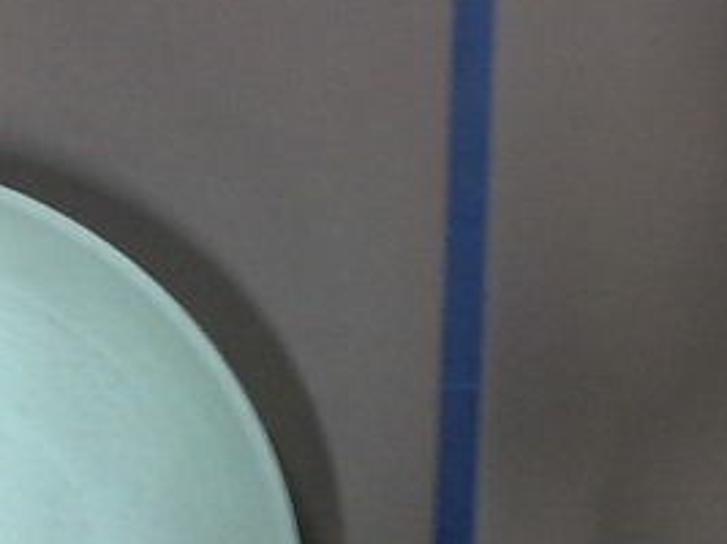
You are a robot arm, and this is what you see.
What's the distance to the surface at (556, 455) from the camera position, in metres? ~0.289m
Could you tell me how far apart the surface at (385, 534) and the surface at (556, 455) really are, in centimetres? ~4.4cm
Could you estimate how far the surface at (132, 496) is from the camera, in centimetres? ~28.9cm
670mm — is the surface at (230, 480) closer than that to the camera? yes
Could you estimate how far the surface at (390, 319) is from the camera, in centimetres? ~29.1cm
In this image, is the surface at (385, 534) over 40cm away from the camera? no
